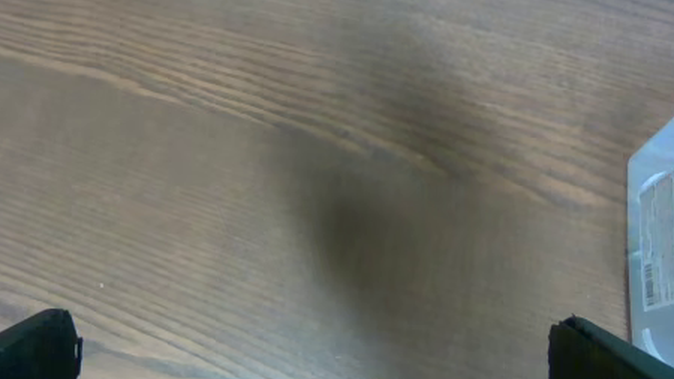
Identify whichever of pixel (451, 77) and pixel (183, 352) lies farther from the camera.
pixel (451, 77)

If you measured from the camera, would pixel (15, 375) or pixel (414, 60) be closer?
pixel (15, 375)

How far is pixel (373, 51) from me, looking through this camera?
0.414 m

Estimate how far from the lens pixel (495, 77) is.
0.403 m

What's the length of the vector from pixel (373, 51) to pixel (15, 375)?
0.378 m

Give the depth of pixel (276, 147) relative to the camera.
0.381 m

